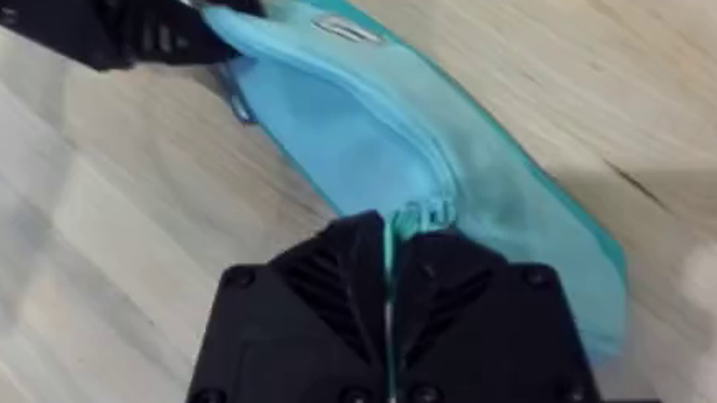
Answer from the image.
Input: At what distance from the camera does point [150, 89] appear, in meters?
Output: The camera is 0.363 m from point [150, 89].
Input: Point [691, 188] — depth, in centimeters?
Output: Roughly 27.6 cm.
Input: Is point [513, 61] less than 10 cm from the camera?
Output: no
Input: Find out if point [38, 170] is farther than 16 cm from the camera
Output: yes
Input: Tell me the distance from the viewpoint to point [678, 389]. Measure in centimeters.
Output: Maybe 27.8 cm.
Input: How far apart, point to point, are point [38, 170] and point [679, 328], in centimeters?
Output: ~37.6 cm
